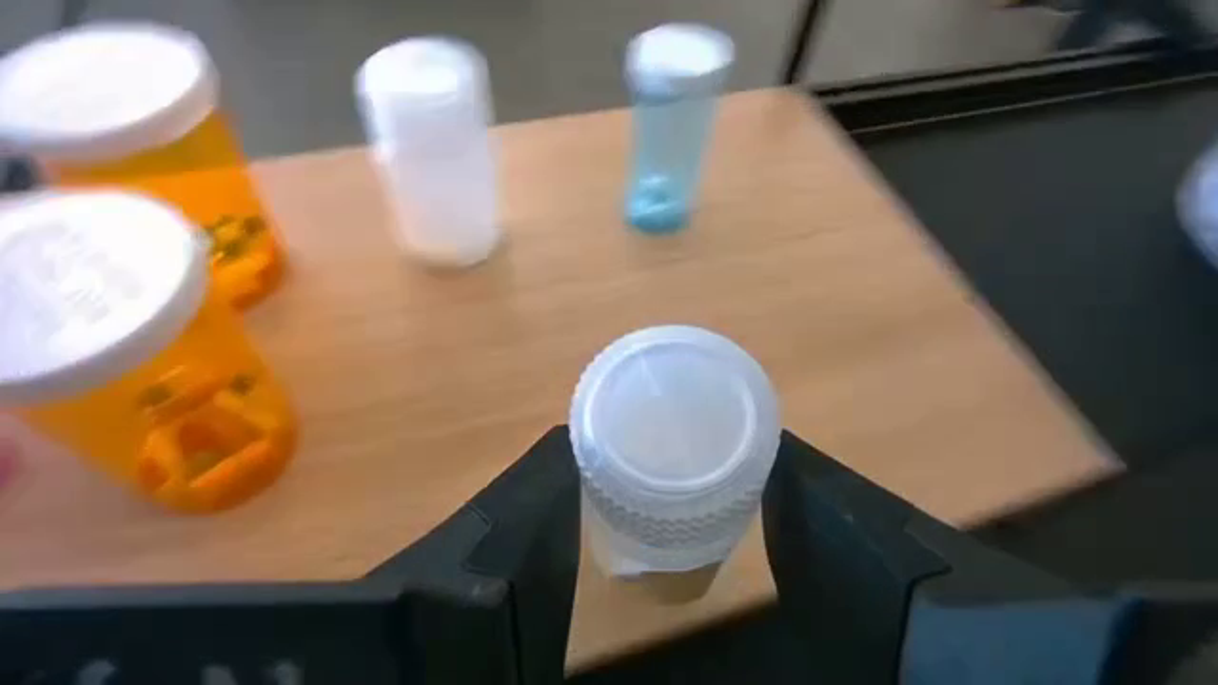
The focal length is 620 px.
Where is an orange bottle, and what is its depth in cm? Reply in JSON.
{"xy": [137, 379], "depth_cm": 11.1}
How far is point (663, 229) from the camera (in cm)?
21.7
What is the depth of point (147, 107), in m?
0.135
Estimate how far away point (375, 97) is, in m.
0.156
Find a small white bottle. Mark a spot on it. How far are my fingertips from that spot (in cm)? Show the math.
Where the fingertips would meet: at (671, 456), depth ≈ 11.0 cm
Small white bottle: at (421, 82), depth ≈ 15.8 cm
Forward = object depth - fingertip depth = 15.8 - 11.0 = 4.8 cm
Right of the fingertips ≈ -6.0 cm
Down from the fingertips ≈ -8.7 cm
Total distance = √(forward² + right² + down²) = √(4.8² + (-6.0)² + (-8.7)²) = 11.6 cm
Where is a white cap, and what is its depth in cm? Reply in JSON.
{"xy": [103, 254], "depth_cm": 11.0}
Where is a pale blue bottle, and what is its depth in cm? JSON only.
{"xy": [678, 56], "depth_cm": 17.2}
